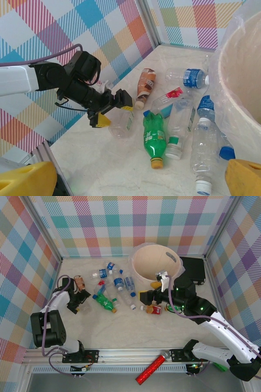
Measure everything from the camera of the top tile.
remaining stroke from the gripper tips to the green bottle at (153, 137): 30.3 centimetres
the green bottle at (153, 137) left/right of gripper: Right
